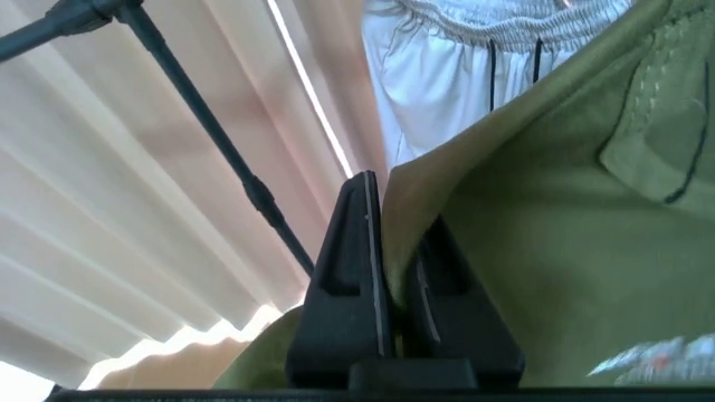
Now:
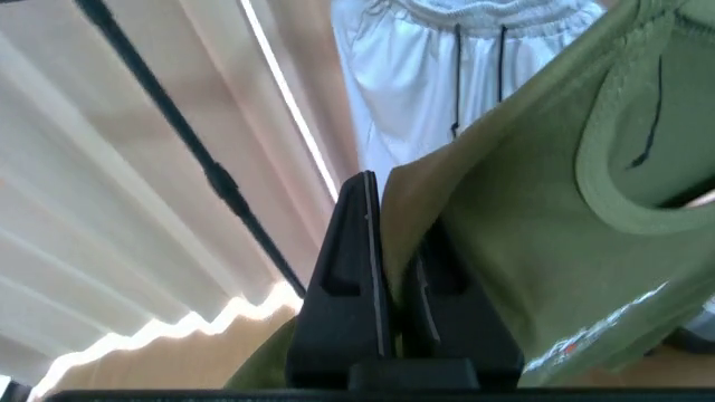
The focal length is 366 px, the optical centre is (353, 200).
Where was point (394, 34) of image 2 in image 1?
[427, 50]
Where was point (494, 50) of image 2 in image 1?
[529, 64]
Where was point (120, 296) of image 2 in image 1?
[156, 303]
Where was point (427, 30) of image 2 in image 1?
[460, 46]
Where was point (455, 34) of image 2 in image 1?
[489, 48]
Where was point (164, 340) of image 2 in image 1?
[197, 346]
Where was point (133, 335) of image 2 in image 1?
[167, 341]
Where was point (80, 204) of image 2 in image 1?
[124, 215]
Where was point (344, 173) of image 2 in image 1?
hidden
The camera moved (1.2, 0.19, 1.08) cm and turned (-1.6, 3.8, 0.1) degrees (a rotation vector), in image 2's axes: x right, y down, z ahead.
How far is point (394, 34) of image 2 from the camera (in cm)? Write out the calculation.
Match in image 1: (427, 50)
Lens distortion: small
With the camera's turn undone = (427, 50) rotated by (1.6, -3.8, -0.1) degrees = (402, 40)
Parallax in x = 402 - 394 = 8 px, too small to triangulate
Depth by eye ~ 46.2 cm
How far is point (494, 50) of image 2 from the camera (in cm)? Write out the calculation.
Match in image 1: (529, 64)
Lens distortion: small
With the camera's turn undone = (529, 64) rotated by (1.6, -3.8, -0.1) degrees = (501, 56)
Parallax in x = 501 - 494 = 7 px, too small to triangulate
Depth by eye ~ 37.4 cm
